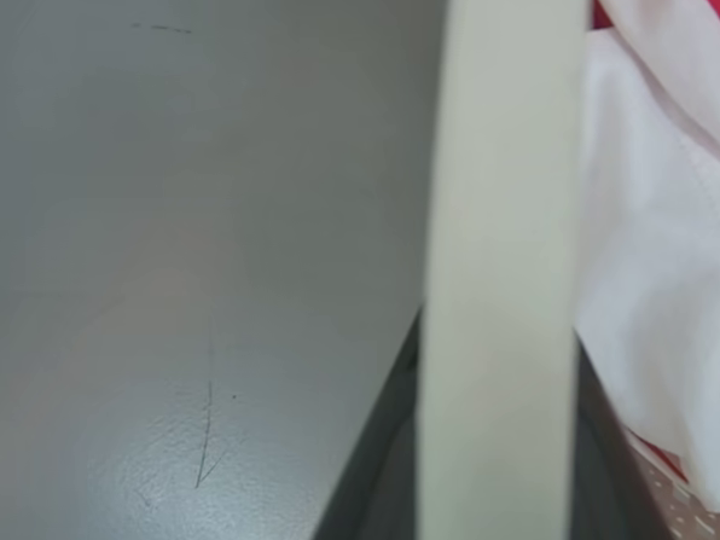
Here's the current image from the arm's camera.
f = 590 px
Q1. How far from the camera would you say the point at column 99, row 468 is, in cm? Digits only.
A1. 21.1

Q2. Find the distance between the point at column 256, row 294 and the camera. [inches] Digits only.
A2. 8.0

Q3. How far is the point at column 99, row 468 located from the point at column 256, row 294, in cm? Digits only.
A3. 7.6

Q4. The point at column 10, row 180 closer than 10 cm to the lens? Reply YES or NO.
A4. NO

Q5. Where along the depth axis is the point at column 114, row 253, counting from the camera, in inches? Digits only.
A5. 7.7

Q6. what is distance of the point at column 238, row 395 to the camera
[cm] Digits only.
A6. 21.0

